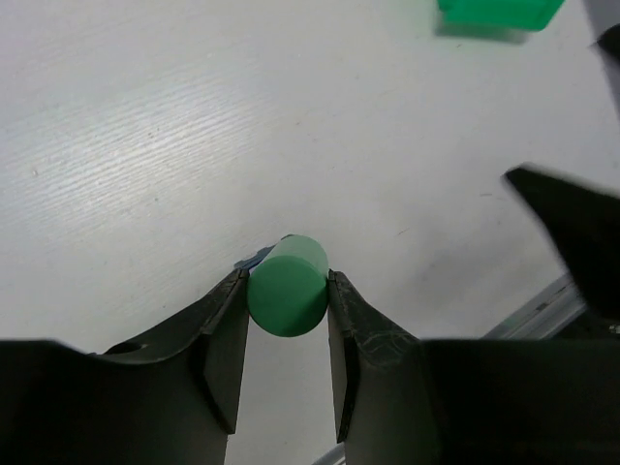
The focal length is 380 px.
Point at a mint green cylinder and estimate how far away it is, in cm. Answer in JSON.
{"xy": [287, 286], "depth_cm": 13.3}
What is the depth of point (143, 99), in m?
0.31
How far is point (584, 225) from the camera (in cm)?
14.7
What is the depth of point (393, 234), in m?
0.39
